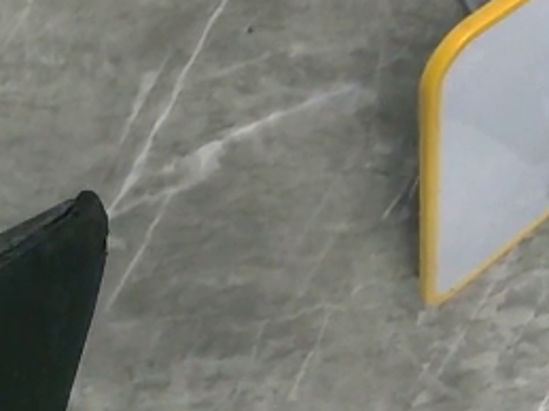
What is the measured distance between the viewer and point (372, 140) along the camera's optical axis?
1.368 ft

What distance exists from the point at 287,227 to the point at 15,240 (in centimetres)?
28.8

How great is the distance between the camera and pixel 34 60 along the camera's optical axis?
13.99 inches

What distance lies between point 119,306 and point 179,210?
0.049 metres

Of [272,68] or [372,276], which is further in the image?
[372,276]

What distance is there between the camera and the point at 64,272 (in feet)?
0.452

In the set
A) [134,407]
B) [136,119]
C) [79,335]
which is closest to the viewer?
[79,335]

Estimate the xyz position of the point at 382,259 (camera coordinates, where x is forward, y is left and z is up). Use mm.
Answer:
(432, -57, -28)

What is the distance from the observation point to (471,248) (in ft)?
1.309

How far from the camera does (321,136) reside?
407 millimetres

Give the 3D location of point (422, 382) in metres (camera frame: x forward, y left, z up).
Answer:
(0.454, -0.081, -0.095)

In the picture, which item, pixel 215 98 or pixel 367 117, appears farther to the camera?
pixel 367 117

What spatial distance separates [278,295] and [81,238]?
275mm

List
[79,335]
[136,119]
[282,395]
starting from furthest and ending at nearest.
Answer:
[282,395], [136,119], [79,335]

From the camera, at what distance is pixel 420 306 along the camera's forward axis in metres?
0.444

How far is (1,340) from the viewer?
0.384ft

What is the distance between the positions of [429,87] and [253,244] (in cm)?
16.5

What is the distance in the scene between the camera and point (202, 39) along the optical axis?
37.8 centimetres

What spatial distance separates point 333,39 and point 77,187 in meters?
0.138

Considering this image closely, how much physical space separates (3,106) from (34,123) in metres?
0.014

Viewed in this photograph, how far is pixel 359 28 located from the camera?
40.4cm

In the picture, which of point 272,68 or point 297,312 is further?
point 297,312

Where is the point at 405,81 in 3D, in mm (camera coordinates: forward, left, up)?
(418, -67, 63)
